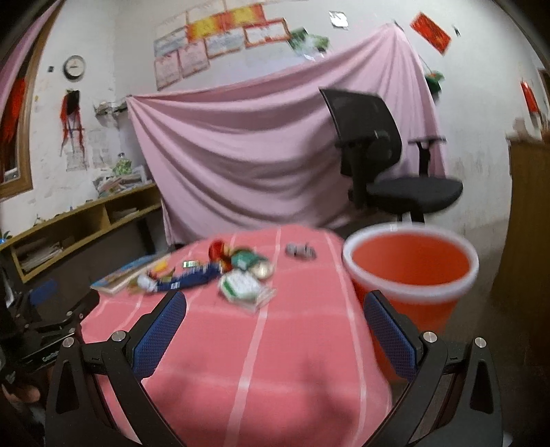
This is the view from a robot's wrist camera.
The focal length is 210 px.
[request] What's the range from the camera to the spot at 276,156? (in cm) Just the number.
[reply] 108.2
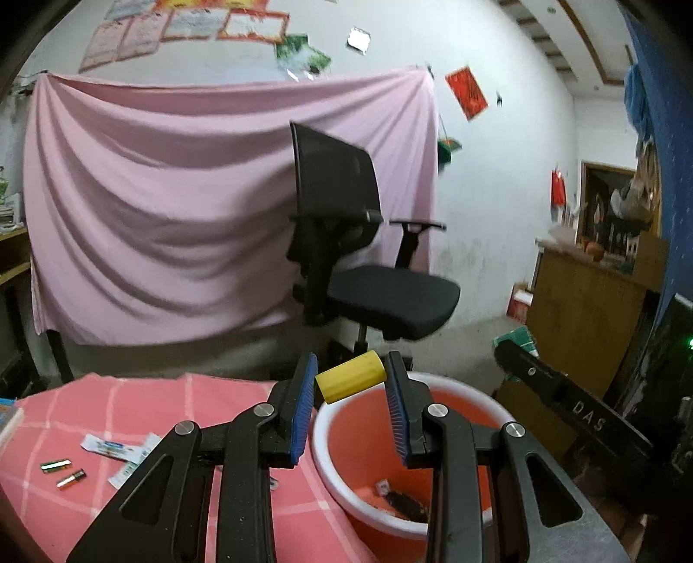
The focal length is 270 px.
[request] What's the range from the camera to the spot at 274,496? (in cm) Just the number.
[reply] 16.9
